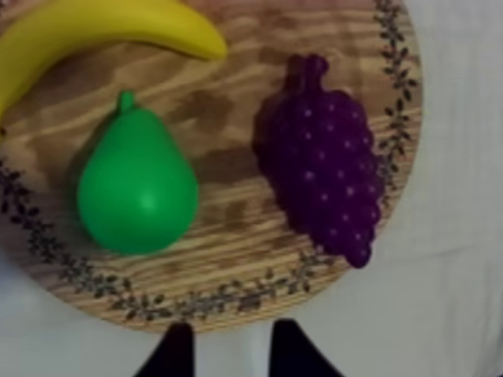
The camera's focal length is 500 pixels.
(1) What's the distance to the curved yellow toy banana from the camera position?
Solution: approximately 10.0 inches
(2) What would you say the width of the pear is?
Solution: approximately 2.6 inches
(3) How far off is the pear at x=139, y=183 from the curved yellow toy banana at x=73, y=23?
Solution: approximately 4.0 inches
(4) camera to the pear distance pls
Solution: approximately 10.6 inches
